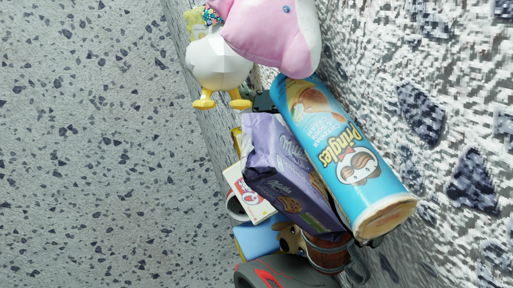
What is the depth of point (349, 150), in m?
0.398
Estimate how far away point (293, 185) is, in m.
0.459
